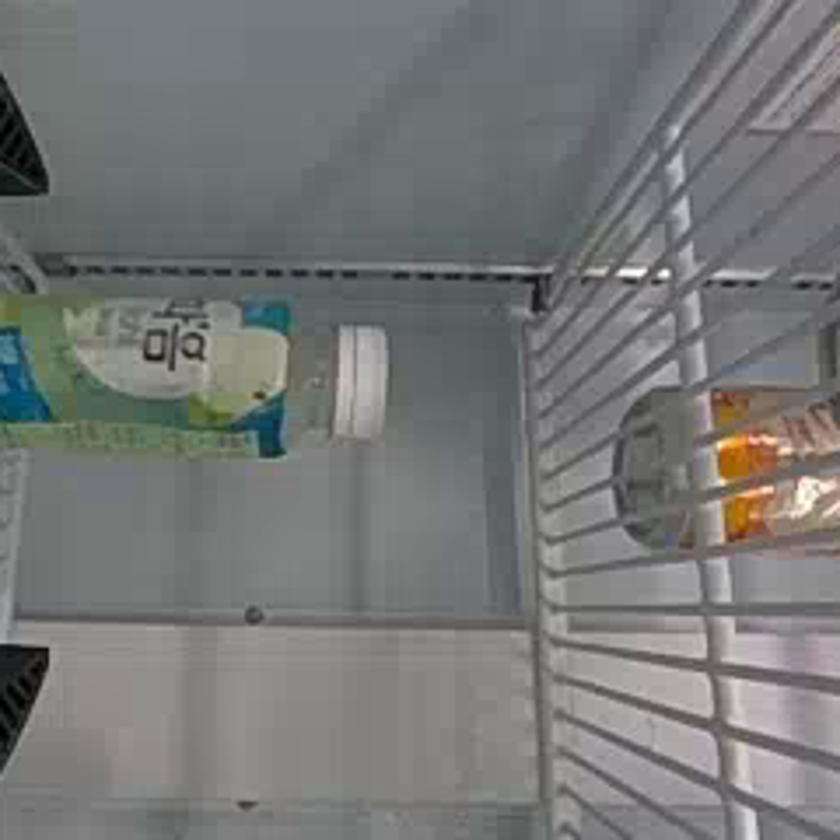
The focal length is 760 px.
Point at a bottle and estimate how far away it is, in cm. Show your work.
Pixel: (120, 376)
Edge pixels: (117, 451), (122, 300)
Apparent size = sqrt((122 - 117)^2 + (451 - 300)^2) = 151 px
Physical size ≈ 5.2 cm
Distance = focal length * physical size / apparent size = 760 * 5.2 / 151 = 26.2 cm
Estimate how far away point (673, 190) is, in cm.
26.3
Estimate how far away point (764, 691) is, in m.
0.38
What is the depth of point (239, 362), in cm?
24.5
